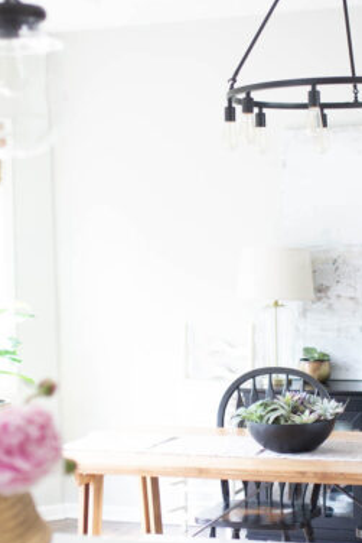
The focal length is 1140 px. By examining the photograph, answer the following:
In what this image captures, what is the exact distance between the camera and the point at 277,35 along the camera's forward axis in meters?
5.71

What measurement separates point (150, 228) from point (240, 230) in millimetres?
490

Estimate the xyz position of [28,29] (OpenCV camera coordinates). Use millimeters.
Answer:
(-247, -390, 1855)

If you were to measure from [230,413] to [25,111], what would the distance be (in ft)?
12.4

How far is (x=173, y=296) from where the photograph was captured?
5920 mm

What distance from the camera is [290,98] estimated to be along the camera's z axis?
596 centimetres

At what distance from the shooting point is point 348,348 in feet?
18.1

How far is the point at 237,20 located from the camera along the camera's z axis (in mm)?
5822

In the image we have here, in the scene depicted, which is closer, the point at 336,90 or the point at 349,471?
the point at 349,471

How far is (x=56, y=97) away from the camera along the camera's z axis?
6105 millimetres

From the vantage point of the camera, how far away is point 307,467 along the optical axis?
3532mm

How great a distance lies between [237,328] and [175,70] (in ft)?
4.52

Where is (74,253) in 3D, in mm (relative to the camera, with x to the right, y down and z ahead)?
(-571, -96, 6107)

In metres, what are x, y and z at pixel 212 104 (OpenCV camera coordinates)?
(0.16, -0.85, 5.85)

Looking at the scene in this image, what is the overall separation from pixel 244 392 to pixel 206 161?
1648mm

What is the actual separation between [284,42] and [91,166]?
122 centimetres

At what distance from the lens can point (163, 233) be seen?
19.5ft

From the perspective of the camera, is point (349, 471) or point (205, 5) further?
point (205, 5)

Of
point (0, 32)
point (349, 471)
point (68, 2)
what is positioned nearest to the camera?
point (0, 32)

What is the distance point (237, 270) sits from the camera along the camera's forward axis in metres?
5.79

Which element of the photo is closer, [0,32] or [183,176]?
[0,32]

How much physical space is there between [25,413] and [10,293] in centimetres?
441

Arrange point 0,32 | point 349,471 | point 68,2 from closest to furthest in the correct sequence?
point 0,32 < point 349,471 < point 68,2
